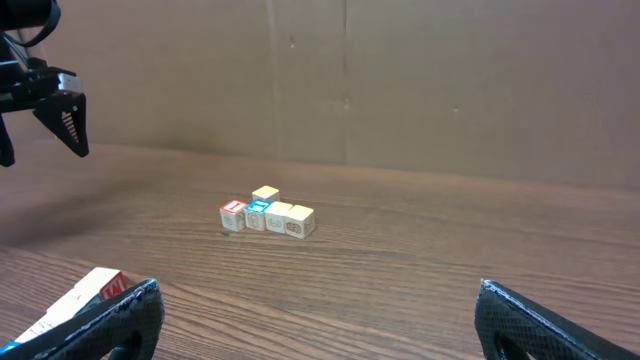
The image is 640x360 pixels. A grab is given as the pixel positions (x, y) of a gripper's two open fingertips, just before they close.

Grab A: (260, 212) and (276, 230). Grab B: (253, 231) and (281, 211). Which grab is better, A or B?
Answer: B

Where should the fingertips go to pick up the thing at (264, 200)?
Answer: [[260, 231], [285, 200]]

